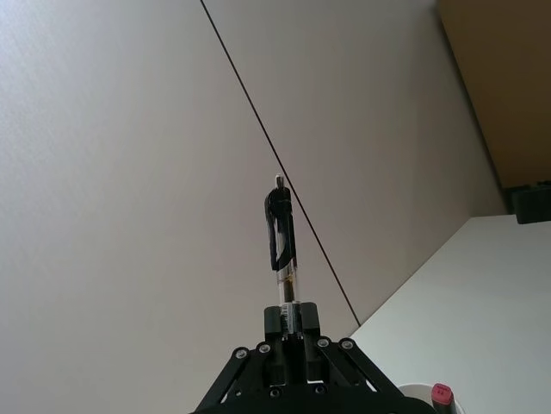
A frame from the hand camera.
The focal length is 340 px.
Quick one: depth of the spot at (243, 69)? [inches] Maybe 22.1in.
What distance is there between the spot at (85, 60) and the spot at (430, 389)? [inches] That's roughly 21.5in.
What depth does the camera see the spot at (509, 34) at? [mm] I'd estimate 719mm.
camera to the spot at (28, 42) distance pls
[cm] Its depth is about 41.5cm.
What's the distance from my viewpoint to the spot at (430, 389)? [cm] 30.1cm from the camera.
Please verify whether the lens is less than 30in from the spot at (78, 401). Yes
